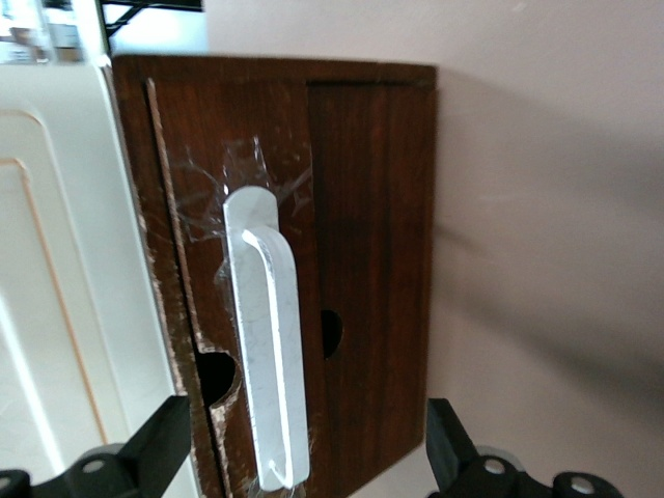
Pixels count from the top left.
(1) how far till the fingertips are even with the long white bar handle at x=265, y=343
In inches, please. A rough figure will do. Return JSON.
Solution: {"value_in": 3}
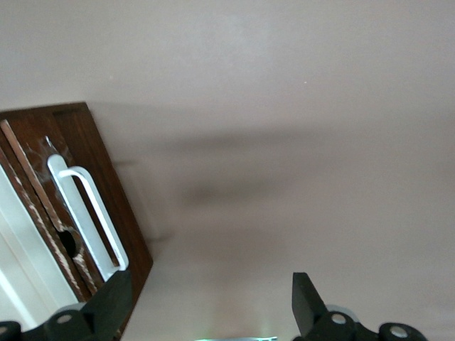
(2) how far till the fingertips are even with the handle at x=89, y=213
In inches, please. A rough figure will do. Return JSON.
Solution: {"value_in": 9}
